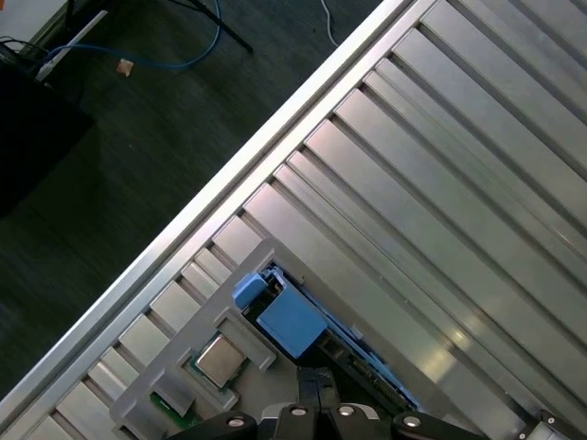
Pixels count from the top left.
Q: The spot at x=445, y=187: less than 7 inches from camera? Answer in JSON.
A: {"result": false}
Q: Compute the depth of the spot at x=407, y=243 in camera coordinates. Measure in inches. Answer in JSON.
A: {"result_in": 13.1}
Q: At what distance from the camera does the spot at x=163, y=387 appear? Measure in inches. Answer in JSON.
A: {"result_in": 11.5}
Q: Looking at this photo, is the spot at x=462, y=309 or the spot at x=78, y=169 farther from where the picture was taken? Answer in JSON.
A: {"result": "spot at x=78, y=169"}
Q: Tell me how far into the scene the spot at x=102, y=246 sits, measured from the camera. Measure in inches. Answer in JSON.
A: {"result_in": 44.2}
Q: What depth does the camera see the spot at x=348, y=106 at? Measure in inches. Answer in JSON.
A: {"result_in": 13.4}
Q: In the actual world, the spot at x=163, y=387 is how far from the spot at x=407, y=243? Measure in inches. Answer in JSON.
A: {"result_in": 9.3}
